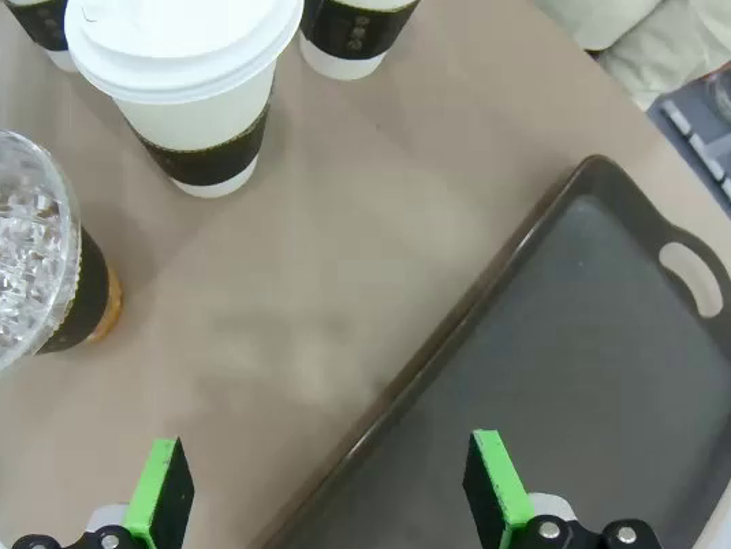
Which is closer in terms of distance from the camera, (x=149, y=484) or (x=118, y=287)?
(x=149, y=484)

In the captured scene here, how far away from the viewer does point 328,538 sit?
276 millimetres

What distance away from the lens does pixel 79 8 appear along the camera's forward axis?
134 millimetres

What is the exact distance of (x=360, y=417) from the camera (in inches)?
11.62

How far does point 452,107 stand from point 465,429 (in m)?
0.23

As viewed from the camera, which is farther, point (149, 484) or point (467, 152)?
point (467, 152)

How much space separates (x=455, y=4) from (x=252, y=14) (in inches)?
10.92

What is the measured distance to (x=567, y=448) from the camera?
0.32m

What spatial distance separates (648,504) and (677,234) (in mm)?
218

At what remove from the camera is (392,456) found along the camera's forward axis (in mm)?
292

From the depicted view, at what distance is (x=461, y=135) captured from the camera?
34.0 centimetres

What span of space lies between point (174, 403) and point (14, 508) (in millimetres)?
144

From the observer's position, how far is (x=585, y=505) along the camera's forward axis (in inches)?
12.26

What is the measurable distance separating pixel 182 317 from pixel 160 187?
0.275ft

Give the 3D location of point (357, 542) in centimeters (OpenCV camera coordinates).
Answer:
(-0.6, 16.7, 27.9)

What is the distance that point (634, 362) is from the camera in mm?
337

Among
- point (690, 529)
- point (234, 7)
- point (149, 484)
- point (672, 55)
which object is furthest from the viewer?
point (672, 55)

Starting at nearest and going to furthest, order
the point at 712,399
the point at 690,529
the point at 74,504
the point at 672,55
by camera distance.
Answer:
the point at 74,504 < the point at 690,529 < the point at 712,399 < the point at 672,55

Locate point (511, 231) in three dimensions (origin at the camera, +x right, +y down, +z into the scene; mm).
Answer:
(102, -31, 335)

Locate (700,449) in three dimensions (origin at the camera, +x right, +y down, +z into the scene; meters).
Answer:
(0.289, 0.150, 0.340)

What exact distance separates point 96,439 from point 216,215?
0.522 feet

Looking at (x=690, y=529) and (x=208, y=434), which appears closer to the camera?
(x=208, y=434)

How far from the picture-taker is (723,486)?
316 mm
